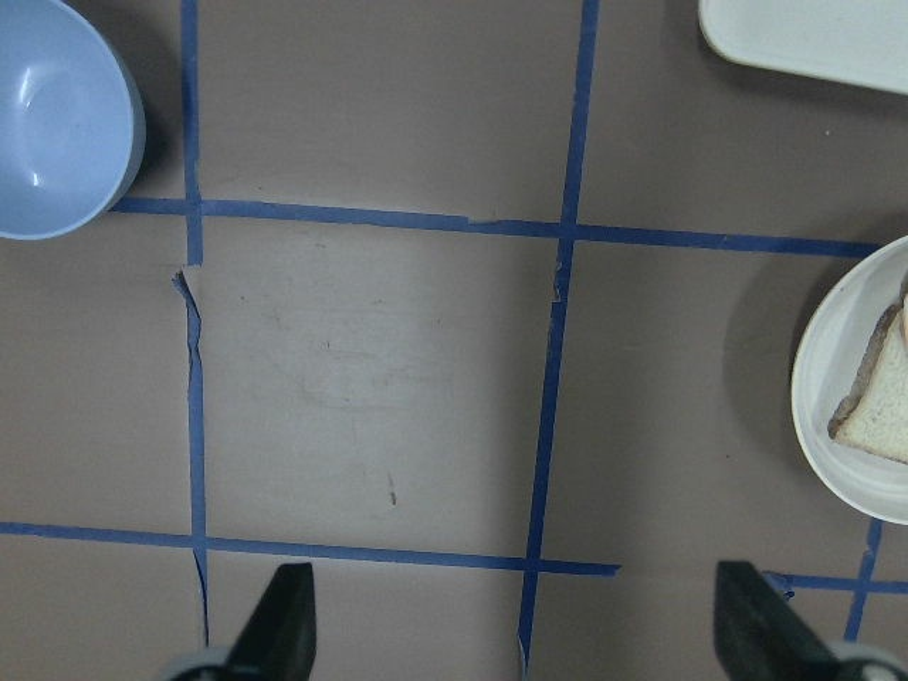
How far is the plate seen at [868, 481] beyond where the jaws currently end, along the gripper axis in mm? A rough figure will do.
approx. 280 mm
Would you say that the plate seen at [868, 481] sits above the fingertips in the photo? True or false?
true
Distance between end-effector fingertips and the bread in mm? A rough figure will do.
approx. 365 mm
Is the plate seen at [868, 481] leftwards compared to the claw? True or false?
false
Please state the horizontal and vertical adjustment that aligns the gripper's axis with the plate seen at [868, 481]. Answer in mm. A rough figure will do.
right: 263 mm, down: 68 mm
